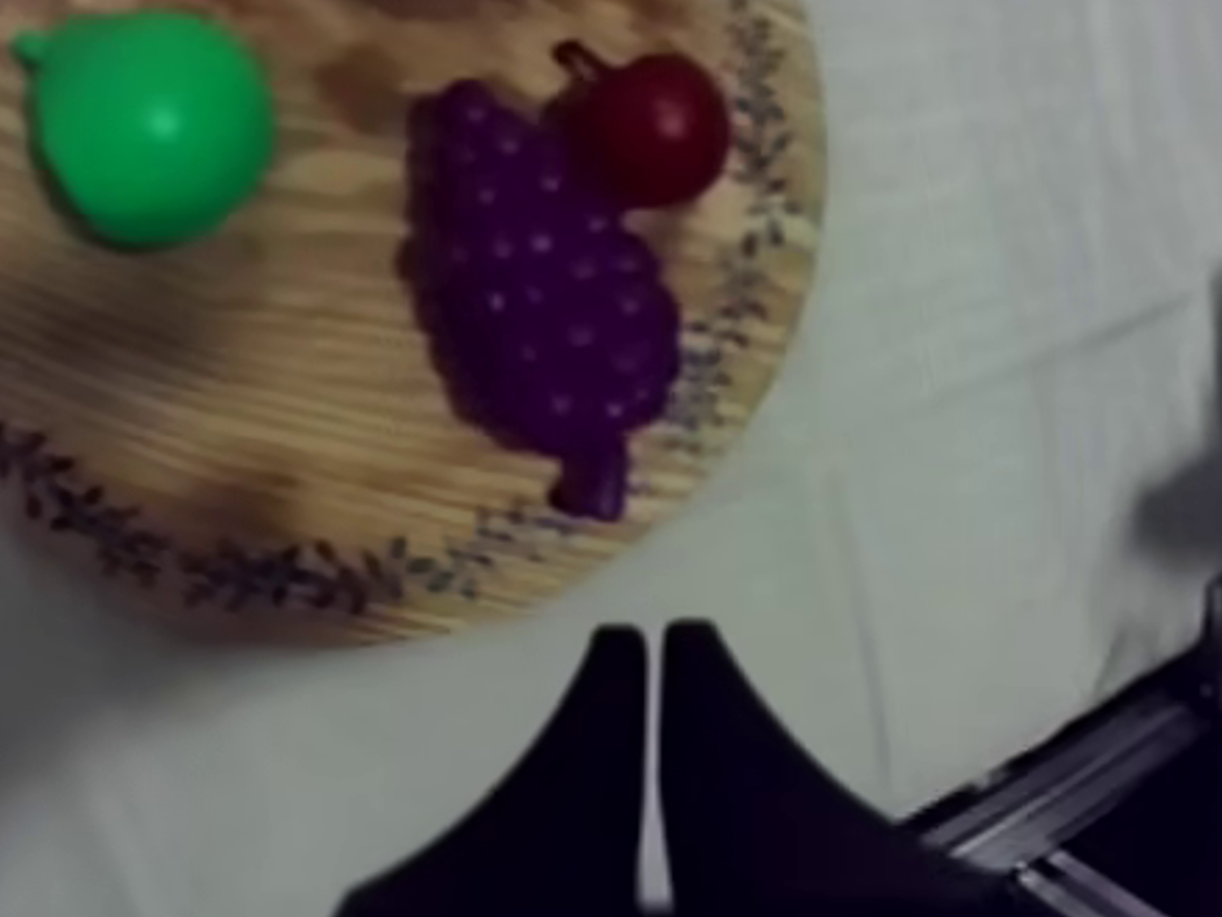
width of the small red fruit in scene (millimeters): 50
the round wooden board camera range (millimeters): 320
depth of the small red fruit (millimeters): 311
